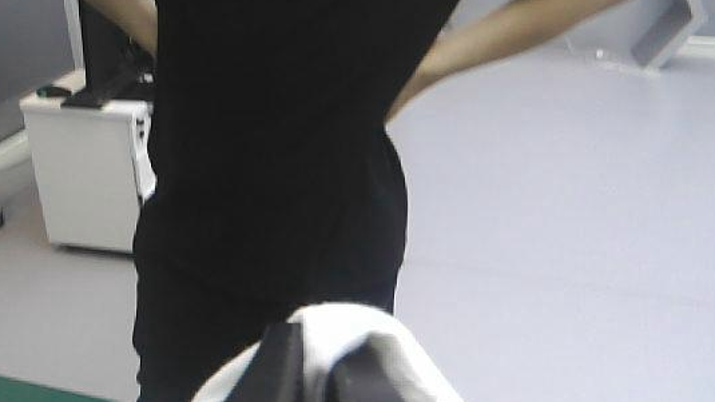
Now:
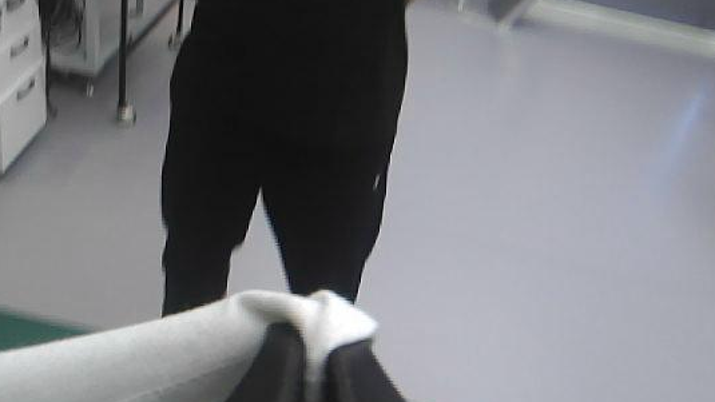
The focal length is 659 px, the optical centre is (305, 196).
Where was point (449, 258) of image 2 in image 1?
[603, 332]
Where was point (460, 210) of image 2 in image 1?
[612, 277]
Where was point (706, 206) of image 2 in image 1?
out of view
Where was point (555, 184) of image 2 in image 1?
out of view
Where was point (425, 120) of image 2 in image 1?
[566, 180]
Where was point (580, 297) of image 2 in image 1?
out of view
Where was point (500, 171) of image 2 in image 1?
[658, 230]
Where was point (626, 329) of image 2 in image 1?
out of view
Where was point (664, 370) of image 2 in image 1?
out of view
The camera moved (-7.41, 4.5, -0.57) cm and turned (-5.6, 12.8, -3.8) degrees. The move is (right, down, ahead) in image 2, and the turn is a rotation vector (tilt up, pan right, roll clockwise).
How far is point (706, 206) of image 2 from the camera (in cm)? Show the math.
In image 1: out of view, so can't triangulate
Depth ≈ 289.4 cm
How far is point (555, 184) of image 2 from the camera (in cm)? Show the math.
In image 1: out of view, so can't triangulate
Depth ≈ 278.1 cm
